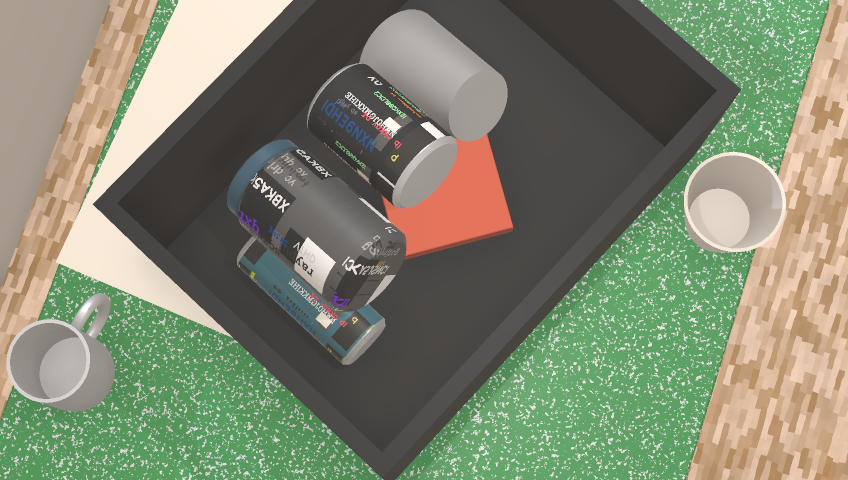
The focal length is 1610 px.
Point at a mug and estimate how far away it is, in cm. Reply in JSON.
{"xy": [62, 360], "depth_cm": 141.1}
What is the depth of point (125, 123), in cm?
145.2
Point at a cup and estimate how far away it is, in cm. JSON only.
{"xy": [733, 203], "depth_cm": 143.4}
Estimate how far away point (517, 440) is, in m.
1.402
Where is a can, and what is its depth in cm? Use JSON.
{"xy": [381, 135], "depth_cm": 129.3}
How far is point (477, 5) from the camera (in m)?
1.468
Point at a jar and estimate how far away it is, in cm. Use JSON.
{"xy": [316, 225], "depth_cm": 129.3}
